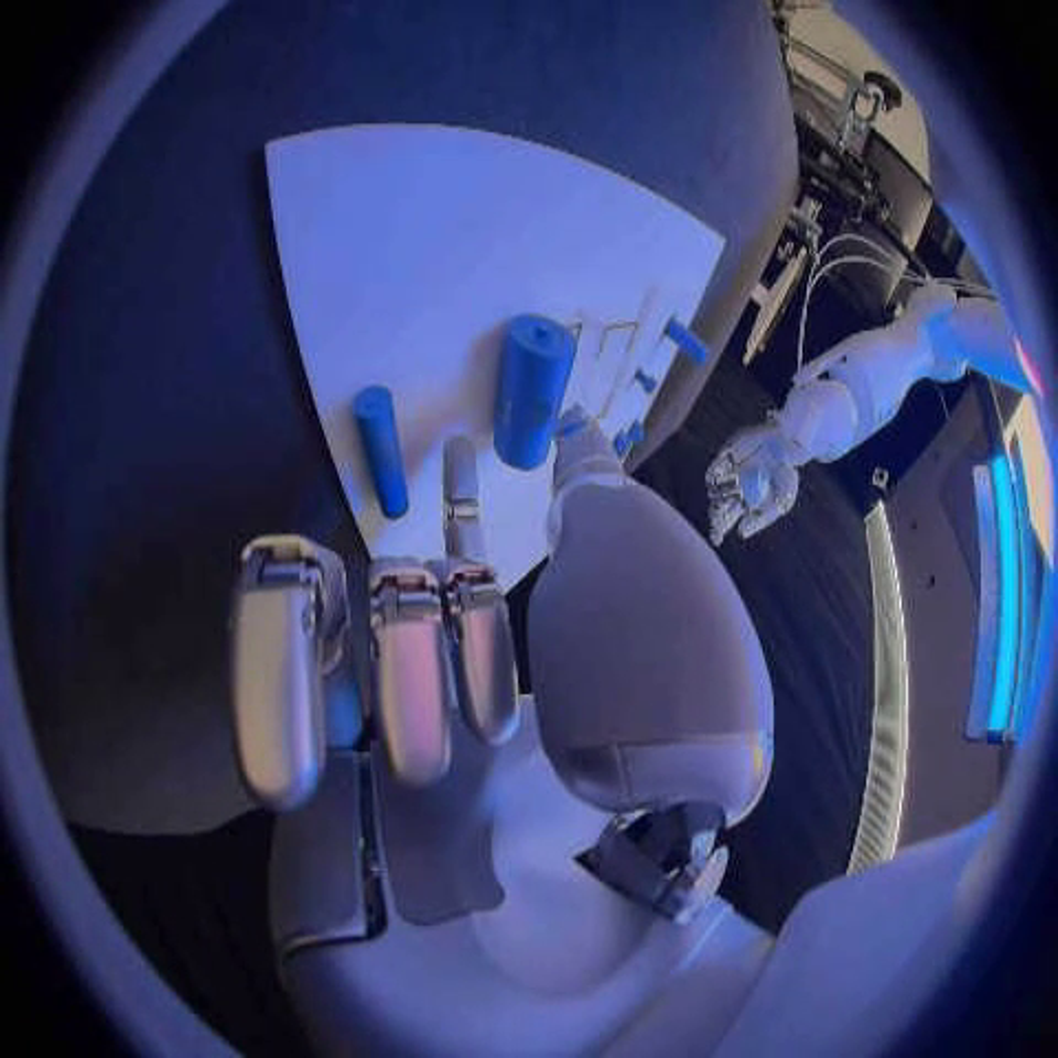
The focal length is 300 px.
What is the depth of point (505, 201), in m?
0.085
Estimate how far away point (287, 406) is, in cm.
7.8
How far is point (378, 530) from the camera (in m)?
0.146
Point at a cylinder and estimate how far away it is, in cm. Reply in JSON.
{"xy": [530, 391], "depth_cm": 12.4}
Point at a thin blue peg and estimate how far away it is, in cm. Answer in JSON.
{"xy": [382, 448], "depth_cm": 10.0}
